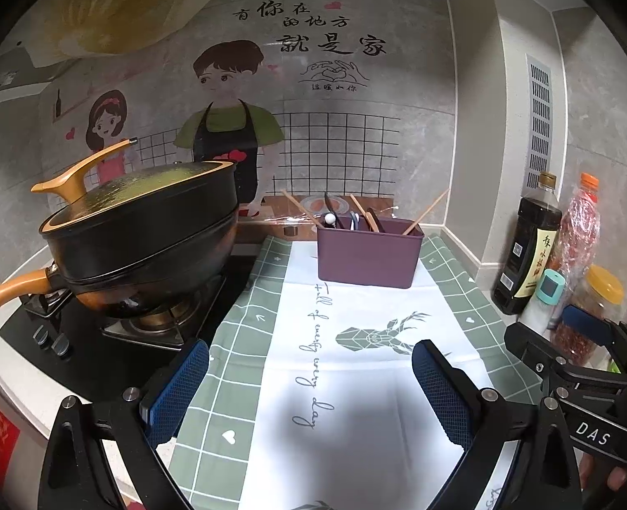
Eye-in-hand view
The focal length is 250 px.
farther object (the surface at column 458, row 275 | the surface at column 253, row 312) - The surface at column 458, row 275.
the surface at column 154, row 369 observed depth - 27.4 centimetres.
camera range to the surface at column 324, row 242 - 44.2 centimetres.
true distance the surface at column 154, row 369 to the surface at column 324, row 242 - 34.1 centimetres.
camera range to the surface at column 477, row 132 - 40.0 centimetres.
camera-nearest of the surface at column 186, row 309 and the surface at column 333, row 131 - The surface at column 186, row 309.
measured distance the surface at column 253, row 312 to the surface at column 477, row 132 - 55.1 centimetres.
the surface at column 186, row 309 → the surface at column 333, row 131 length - 46.3 centimetres.
